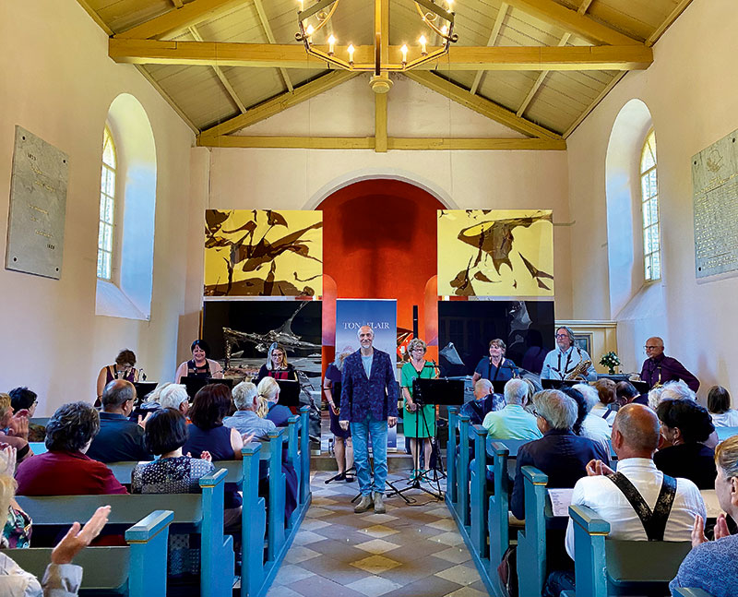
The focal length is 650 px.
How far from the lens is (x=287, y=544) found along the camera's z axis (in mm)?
4082

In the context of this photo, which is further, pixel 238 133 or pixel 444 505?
pixel 238 133

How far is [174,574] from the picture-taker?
248cm

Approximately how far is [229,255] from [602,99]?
5572 millimetres

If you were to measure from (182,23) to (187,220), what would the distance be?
138 inches

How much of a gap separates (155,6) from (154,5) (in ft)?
0.14

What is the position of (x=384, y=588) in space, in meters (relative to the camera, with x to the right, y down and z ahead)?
(0.08, 1.54, 3.45)

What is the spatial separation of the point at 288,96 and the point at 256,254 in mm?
2896

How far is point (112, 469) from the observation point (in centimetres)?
299

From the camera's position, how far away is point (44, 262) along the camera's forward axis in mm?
5730

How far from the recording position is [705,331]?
243 inches

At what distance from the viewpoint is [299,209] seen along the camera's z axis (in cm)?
1002

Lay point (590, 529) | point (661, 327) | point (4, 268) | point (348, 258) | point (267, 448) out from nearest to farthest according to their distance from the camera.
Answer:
point (590, 529), point (267, 448), point (4, 268), point (661, 327), point (348, 258)

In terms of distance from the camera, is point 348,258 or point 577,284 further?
point 348,258

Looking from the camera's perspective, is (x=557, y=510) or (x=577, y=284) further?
(x=577, y=284)

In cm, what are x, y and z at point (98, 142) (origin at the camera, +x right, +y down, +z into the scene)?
(-286, -165, 684)

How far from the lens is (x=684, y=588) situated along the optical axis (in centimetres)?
125

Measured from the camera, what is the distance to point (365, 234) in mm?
13367

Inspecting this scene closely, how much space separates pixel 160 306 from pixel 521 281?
4988 mm

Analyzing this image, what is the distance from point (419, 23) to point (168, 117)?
3.83 metres

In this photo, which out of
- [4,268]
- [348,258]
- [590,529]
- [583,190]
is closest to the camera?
[590,529]

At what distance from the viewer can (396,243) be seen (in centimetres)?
1338

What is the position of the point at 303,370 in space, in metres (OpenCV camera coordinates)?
(-0.88, 0.97, 8.75)
